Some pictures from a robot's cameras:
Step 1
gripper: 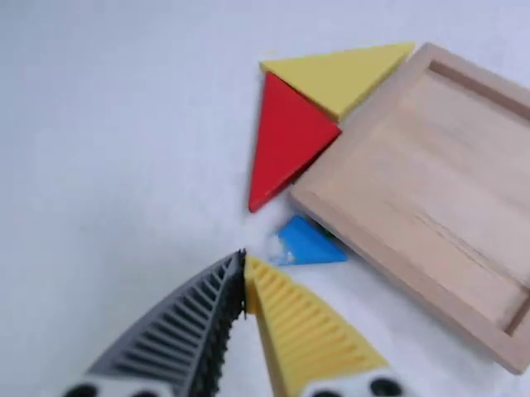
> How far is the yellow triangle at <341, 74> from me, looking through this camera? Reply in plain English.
The yellow triangle at <341, 74> is at a depth of 22.2 cm.
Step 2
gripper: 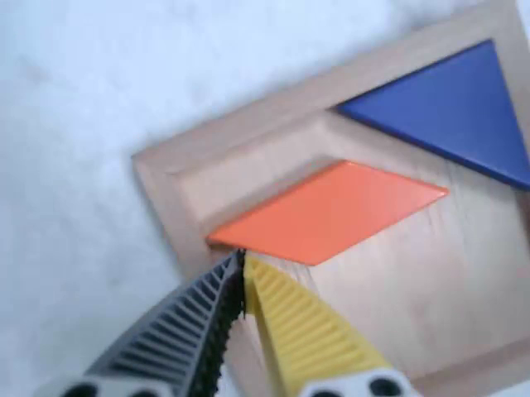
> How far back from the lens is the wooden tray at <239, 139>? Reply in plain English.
In camera coordinates, the wooden tray at <239, 139> has a depth of 11.5 cm.
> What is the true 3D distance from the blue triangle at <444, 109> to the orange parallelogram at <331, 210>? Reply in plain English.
The vector from the blue triangle at <444, 109> to the orange parallelogram at <331, 210> has a length of 4.6 cm.
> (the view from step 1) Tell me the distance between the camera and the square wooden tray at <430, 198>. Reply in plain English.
The scene depth at the square wooden tray at <430, 198> is 18.8 cm.
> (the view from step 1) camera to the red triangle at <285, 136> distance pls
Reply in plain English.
From the lens, the red triangle at <285, 136> is about 21.1 cm away.
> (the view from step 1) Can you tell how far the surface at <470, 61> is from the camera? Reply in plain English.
In camera coordinates, the surface at <470, 61> has a depth of 21.8 cm.
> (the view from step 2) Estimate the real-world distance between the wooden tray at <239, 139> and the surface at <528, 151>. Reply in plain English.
The vector from the wooden tray at <239, 139> to the surface at <528, 151> has a length of 9.1 cm.
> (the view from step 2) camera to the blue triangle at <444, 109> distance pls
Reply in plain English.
In camera coordinates, the blue triangle at <444, 109> has a depth of 11.5 cm.
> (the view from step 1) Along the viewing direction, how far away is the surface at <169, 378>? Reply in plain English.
Relative to the camera, the surface at <169, 378> sits at a depth of 7.8 cm.
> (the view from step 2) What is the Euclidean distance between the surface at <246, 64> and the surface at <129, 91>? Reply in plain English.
Going straight from the surface at <246, 64> to the surface at <129, 91> covers 3.8 cm.
